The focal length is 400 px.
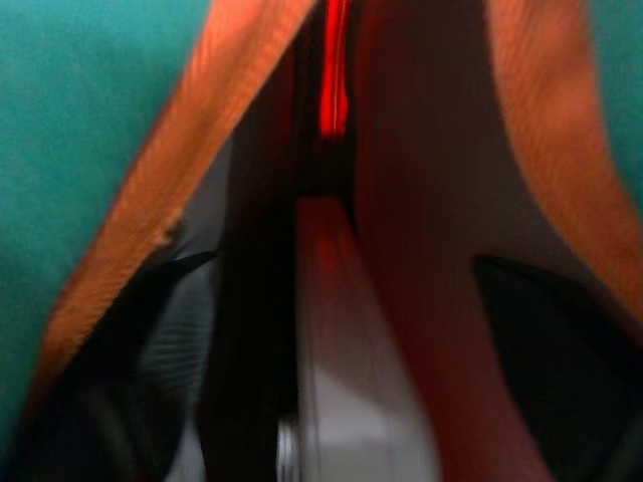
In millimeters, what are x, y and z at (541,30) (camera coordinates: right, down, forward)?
(37, -36, 66)

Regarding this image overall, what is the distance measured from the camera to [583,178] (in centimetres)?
7.1

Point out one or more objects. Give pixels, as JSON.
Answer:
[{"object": "white box", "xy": [347, 401]}]

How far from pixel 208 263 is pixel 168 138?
39mm

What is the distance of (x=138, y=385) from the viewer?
0.202 ft

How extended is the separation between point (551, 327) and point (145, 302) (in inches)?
3.07

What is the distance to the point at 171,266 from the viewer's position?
0.085 m

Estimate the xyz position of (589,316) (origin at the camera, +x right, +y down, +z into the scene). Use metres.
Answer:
(0.051, 0.014, 0.074)

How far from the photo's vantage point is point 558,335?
0.075 meters

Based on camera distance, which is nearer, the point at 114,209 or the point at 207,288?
the point at 114,209

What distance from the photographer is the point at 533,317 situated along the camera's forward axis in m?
0.082

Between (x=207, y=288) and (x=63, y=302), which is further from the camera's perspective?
(x=207, y=288)

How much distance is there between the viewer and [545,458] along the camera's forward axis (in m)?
0.076

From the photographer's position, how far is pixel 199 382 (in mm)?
76

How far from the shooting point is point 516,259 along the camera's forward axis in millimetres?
98
